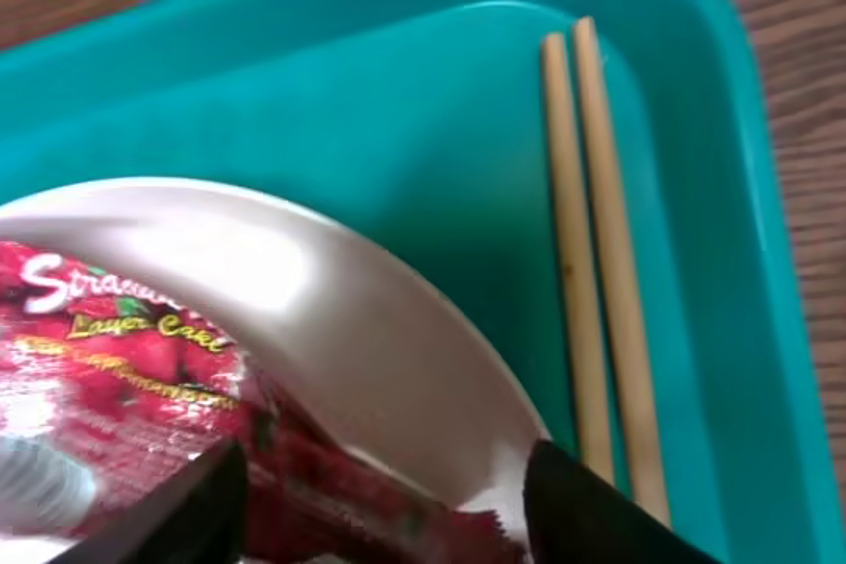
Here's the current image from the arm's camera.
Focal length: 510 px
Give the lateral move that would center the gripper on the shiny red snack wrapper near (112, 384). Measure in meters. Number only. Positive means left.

0.060

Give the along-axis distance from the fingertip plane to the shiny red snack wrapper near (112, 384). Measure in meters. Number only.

0.019

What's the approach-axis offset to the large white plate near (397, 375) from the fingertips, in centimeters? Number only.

2.0

